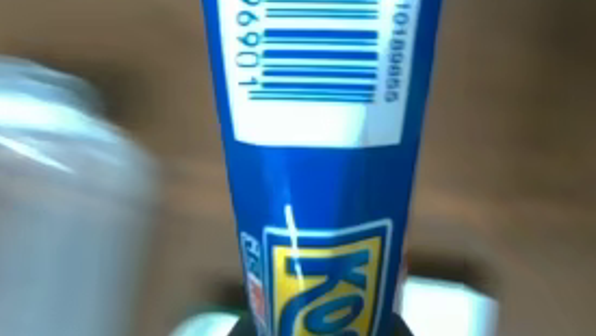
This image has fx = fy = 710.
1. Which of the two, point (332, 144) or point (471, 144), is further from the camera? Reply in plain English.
Farther: point (471, 144)
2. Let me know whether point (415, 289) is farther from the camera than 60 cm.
No.
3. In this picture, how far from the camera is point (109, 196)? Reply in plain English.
Around 39.8 cm.
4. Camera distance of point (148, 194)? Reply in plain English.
Close to 39.3 cm.
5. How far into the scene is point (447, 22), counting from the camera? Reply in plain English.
I'd estimate 37.5 cm.
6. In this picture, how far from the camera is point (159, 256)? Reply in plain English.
About 38.5 cm from the camera.
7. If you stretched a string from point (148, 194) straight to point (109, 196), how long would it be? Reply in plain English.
I get 2.3 cm.
